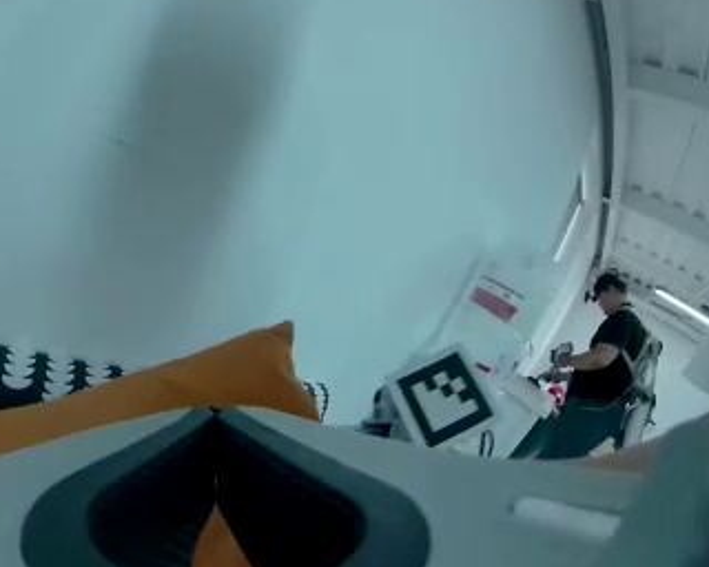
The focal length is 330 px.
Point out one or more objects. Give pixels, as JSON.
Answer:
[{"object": "person", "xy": [605, 351]}]

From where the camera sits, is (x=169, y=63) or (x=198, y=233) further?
(x=198, y=233)

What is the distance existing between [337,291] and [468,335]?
0.671 meters

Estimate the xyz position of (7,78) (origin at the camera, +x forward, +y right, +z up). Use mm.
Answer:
(205, -387, 250)

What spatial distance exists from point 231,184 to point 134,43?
26.7 centimetres

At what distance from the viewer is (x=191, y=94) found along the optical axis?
1.296 ft

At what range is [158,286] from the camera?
19.25 inches

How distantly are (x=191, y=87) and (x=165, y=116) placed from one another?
0.060 meters

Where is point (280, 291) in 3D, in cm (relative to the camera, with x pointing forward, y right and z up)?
(69.9, -15.2, -1.8)

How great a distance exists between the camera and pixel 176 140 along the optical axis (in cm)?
40.9

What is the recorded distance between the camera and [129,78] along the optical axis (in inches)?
12.67

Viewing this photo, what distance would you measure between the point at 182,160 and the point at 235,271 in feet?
0.767

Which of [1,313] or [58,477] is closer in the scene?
[58,477]

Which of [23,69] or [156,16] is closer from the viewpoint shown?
[23,69]

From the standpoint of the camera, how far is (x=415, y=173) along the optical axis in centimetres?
86.1

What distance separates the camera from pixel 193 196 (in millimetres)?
468

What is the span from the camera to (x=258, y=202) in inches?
22.10

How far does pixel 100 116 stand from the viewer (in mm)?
315
